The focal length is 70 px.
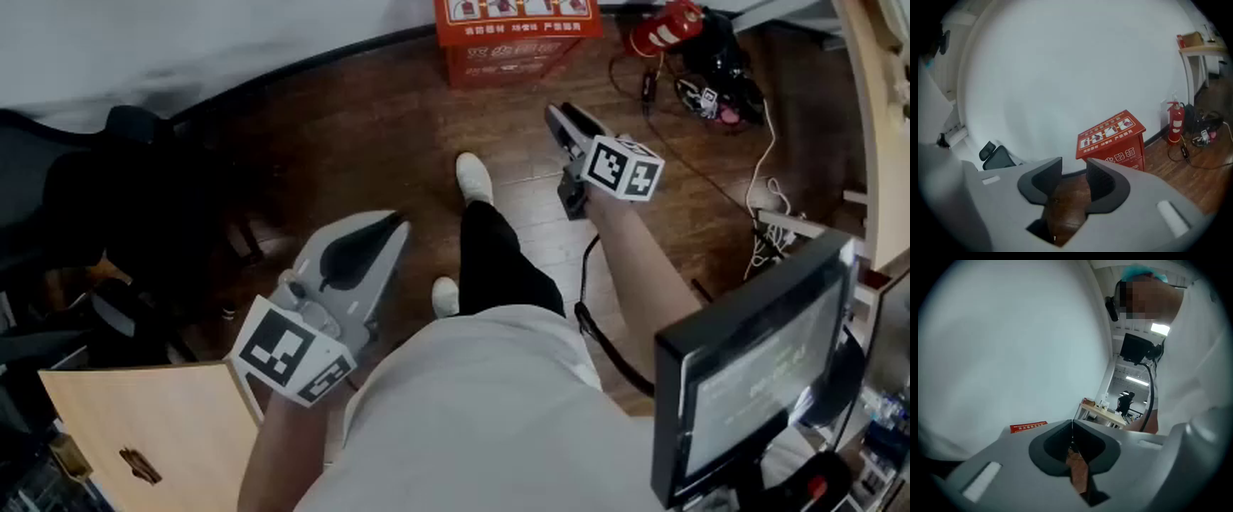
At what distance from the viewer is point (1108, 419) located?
0.867m
